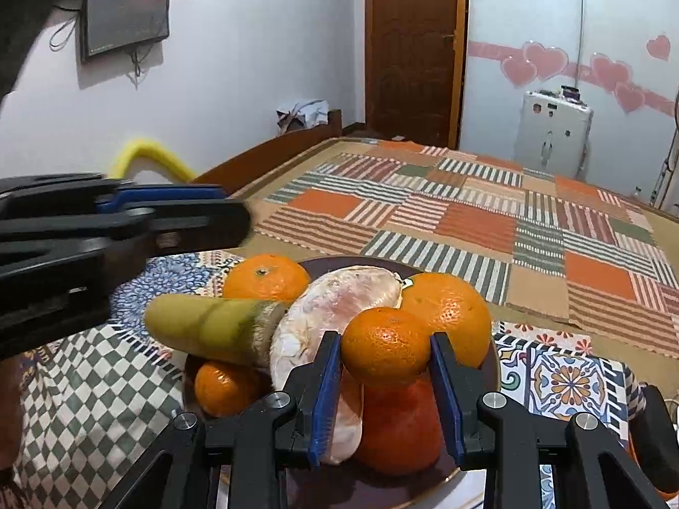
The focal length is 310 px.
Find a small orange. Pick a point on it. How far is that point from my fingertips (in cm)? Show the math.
Where the fingertips would meet: pixel (384, 352), depth ≈ 12.9 cm
Small orange: pixel (387, 345), depth ≈ 10.4 cm
Ahead = object depth - fingertip depth = 10.4 - 12.9 = -2.5 cm
Right of the fingertips ≈ 0.1 cm
Down from the fingertips ≈ -0.9 cm
Straight-line distance = sqrt(ahead^2 + right^2 + down^2) = sqrt((-2.5)^2 + 0.1^2 + (-0.9)^2) = 2.7 cm
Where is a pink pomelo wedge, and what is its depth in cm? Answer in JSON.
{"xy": [336, 315], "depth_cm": 14.0}
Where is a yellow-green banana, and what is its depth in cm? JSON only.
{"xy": [210, 323], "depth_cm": 13.8}
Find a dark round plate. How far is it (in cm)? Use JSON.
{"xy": [392, 502], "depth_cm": 10.9}
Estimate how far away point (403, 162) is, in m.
1.02
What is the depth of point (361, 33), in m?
2.13
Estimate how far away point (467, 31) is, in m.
1.43
